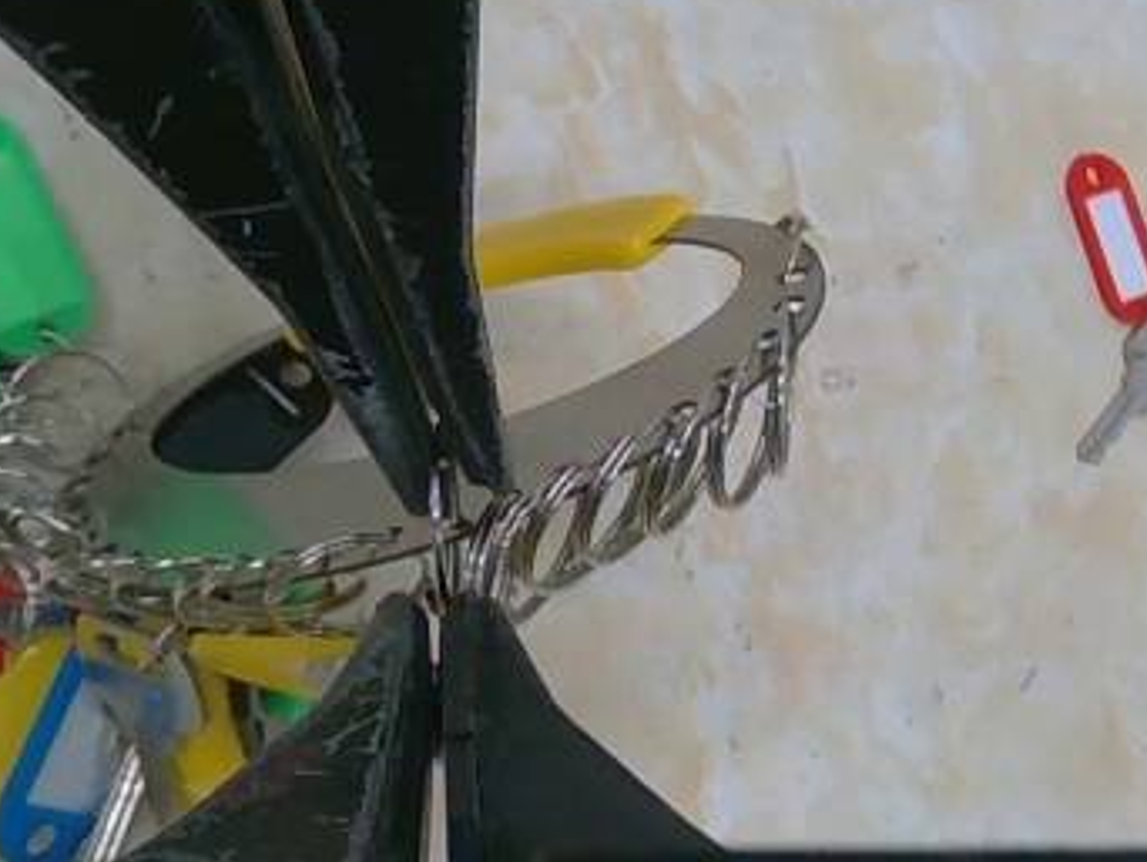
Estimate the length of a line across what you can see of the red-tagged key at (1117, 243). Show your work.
True span ≈ 4.9 cm
Edges: (1085, 154), (1145, 321)
Apparent span = √((1145 - 1085)² + (321 - 154)²) = 177 px
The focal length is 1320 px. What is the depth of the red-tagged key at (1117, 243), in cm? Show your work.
Distance from the camera = focal length · true span / apparent span = 1320 · 4.9 / 177 = 36.5 cm
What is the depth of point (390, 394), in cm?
13.7
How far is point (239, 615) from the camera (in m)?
0.177
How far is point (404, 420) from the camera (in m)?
0.140
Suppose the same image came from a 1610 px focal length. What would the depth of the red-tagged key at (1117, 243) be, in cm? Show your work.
Distance from the camera = focal length · true span / apparent span = 1610 · 4.9 / 177 = 44.6 cm
